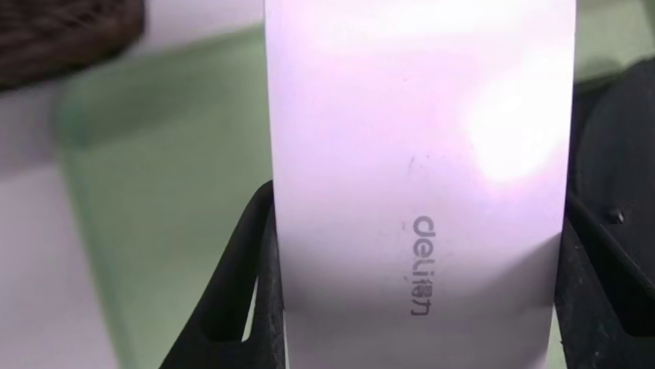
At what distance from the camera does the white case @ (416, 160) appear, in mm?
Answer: 105 mm
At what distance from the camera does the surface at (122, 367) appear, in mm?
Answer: 289 mm
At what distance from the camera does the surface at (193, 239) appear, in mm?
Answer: 295 mm
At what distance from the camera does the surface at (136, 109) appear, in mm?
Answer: 305 mm
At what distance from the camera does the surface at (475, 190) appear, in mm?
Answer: 105 mm
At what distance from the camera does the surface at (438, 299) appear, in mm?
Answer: 111 mm
